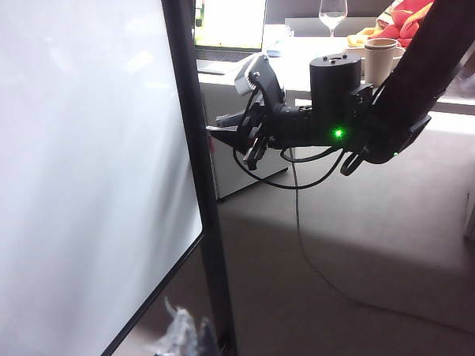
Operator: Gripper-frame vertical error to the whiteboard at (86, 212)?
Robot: It's 0.129 m down.
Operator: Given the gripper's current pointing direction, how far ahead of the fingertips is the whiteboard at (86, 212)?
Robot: The whiteboard at (86, 212) is 0.259 m ahead.
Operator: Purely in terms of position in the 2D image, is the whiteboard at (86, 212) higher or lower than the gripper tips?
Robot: The whiteboard at (86, 212) is higher in the 2D image.
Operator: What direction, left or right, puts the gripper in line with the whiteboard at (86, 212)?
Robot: My answer: left.
